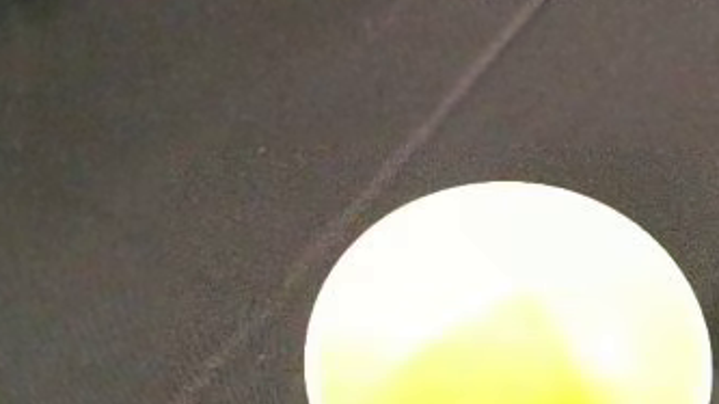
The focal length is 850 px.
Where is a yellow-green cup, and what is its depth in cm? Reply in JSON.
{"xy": [508, 353], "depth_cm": 17.7}
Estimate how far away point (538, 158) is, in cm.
26.2
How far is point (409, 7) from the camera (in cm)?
30.7
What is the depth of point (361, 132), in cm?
27.1
